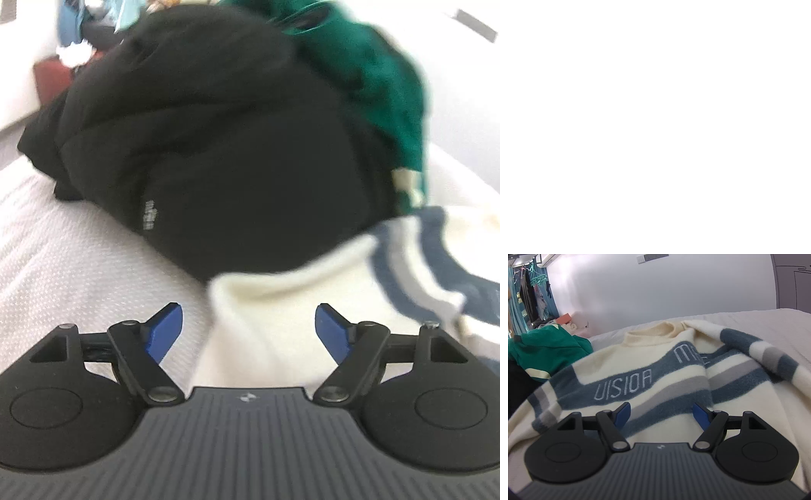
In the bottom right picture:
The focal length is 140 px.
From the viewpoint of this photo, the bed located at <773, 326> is 14.2 inches away.
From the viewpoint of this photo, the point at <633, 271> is 50.3 inches away.
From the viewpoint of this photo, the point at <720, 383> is 8.2 inches away.
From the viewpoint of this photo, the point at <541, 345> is 13.6 inches away.
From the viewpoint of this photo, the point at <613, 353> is 16.9 inches away.
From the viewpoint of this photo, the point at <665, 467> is 1.8 inches away.
